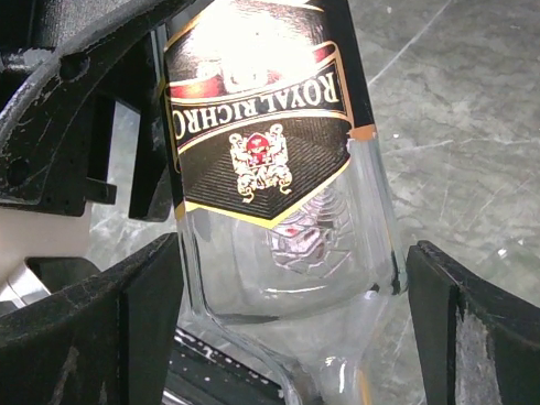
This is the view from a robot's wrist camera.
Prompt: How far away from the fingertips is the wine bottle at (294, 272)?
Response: 1.3 centimeters.

